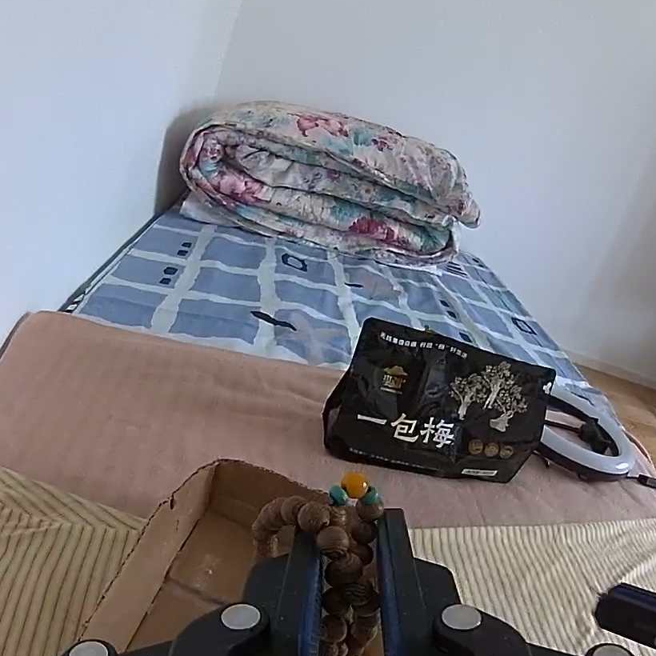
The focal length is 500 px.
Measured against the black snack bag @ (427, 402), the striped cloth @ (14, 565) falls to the left in the image.
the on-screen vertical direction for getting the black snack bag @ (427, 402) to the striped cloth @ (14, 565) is down
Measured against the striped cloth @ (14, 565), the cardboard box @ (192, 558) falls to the right in the image.
